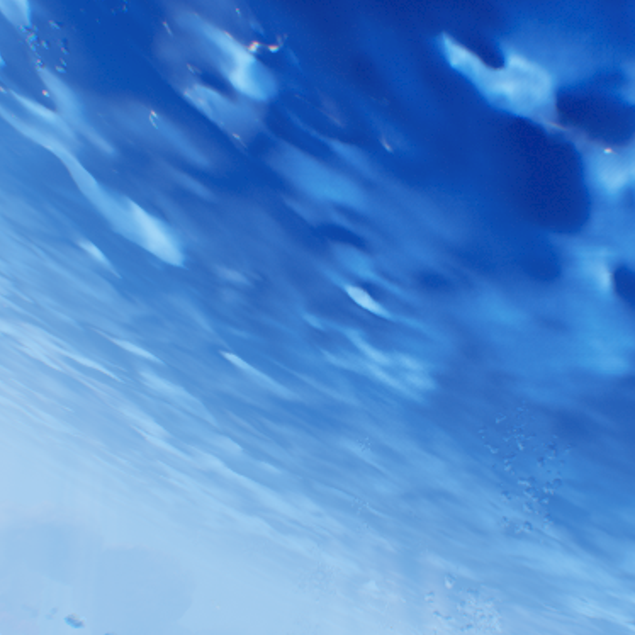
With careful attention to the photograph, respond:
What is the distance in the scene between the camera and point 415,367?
39.4 ft

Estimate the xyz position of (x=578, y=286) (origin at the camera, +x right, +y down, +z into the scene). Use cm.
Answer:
(409, -47, 820)

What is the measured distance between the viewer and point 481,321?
9.87 m

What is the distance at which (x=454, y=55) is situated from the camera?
6.81 metres

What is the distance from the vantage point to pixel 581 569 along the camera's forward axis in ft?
52.4

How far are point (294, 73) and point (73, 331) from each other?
614 inches

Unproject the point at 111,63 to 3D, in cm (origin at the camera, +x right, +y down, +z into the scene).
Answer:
(-321, -395, 985)

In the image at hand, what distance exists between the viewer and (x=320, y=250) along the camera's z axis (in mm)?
10672

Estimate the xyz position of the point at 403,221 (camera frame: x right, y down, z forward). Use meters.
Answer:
(1.45, -1.51, 9.09)

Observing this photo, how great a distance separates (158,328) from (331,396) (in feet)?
18.8

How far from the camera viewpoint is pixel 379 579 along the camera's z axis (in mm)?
30122

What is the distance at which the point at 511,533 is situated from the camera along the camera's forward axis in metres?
16.4

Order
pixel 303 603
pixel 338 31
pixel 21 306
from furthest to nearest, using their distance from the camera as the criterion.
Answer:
pixel 303 603 → pixel 21 306 → pixel 338 31

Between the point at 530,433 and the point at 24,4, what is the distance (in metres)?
12.1

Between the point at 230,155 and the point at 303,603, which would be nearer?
the point at 230,155

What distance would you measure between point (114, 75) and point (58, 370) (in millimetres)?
18906

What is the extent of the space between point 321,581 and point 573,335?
36294mm

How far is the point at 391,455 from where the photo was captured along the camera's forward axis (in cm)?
1617

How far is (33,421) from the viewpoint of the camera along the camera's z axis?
38.9m

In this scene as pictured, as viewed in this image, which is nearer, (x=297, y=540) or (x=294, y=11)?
(x=294, y=11)

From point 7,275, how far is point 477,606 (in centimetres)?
2473

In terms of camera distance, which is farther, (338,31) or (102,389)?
(102,389)

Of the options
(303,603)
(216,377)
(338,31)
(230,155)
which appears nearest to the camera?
(338,31)
